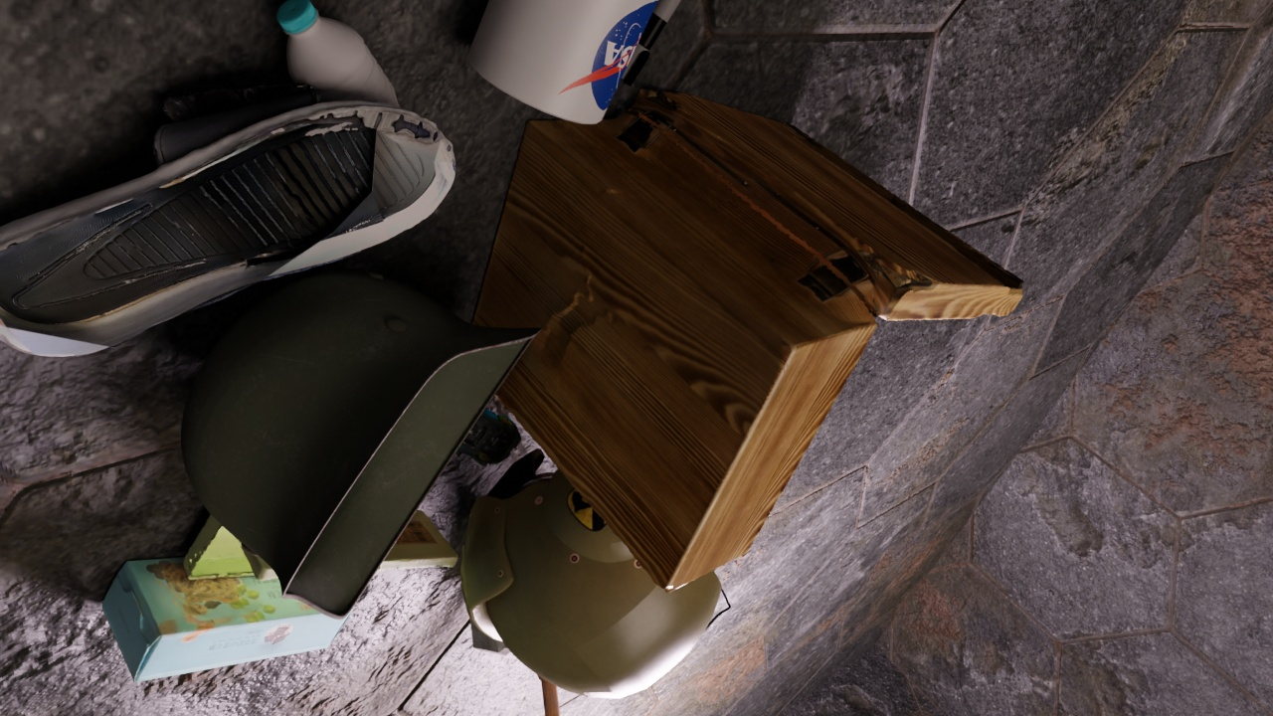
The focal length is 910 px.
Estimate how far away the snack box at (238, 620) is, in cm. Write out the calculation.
Edges: (123, 656), (345, 616)
Physical size ≈ 18.0 cm
Apparent size = √((345 - 123)² + (656 - 616)²) = 226 px
Distance = focal length · physical size / apparent size = 910 · 18.0 / 226 = 72.5 cm
